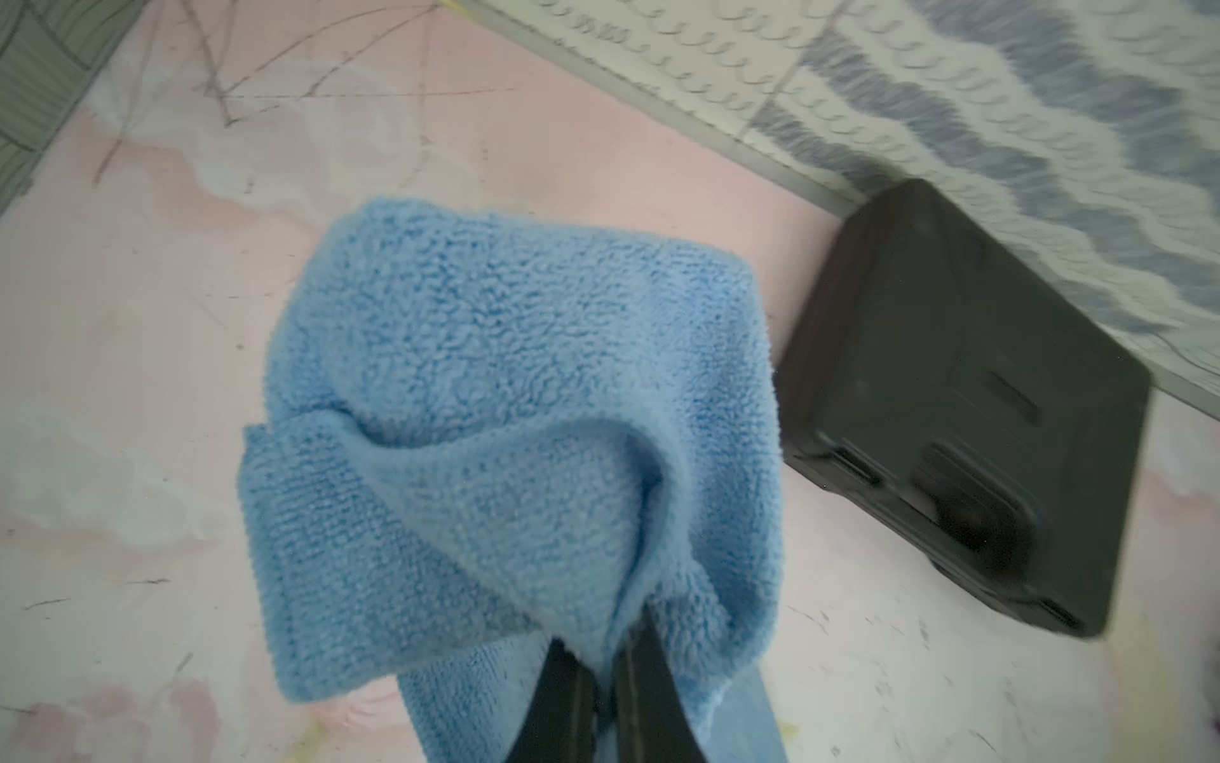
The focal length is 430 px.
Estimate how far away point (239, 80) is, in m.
0.252
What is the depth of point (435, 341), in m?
0.076
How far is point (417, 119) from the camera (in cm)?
27.3
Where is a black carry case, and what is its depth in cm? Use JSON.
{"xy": [963, 404], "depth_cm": 25.6}
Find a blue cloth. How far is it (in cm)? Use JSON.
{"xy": [565, 343], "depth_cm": 8.1}
